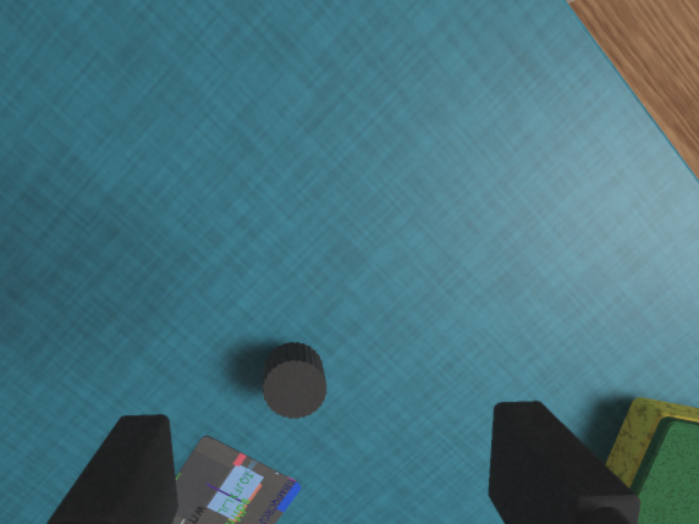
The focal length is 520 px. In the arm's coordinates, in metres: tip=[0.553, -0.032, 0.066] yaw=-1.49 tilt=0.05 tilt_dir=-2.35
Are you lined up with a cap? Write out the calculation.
Cap: at (293, 380)
Going straight down, the gripper lands at: (305, 299)
Gap right in the image ≈ -0.006 m
Gap up in the image ≈ -0.029 m
Image right, in the arm's axes = (cos(yaw), sin(yaw)) = (cos(-1.49), sin(-1.49)) = (0.081, -0.997)
Image up, in the arm's axes = (-sin(yaw), cos(yaw)) = (0.997, 0.081)
Move = gap right × image right + gap up × image up = -0.006 × (0.081, -0.997) + (-0.029) × (0.997, 0.081) = (-0.029, 0.004) m
Goal = tip + move = (0.553, -0.032) + (-0.029, 0.004) = (0.524, -0.028) m
Length of the move = √((-0.029)² + 0.004²) = 0.029 m
Lined up (within 0.02 m)? 0.029 ≥ 0.02, so no
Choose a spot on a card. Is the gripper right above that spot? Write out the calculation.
Card: at (220, 516)
Going straight down, the gripper lands at: (305, 299)
Gap right in the image ≈ -0.044 m
Gap up in the image ≈ -0.108 m
Image right, in the arm's axes = (cos(yaw), sin(yaw)) = (cos(-1.49), sin(-1.49)) = (0.081, -0.997)
Image up, in the arm's axes = (-sin(yaw), cos(yaw)) = (0.997, 0.081)
Move = gap right × image right + gap up × image up = -0.044 × (0.081, -0.997) + (-0.108) × (0.997, 0.081) = (-0.111, 0.035) m
Goal = tip + move = (0.553, -0.032) + (-0.111, 0.035) = (0.442, 0.003) m
Length of the move = √((-0.111)² + 0.035²) = 0.116 m
Lined up (within 0.02 m)? 0.116 ≥ 0.02, so no
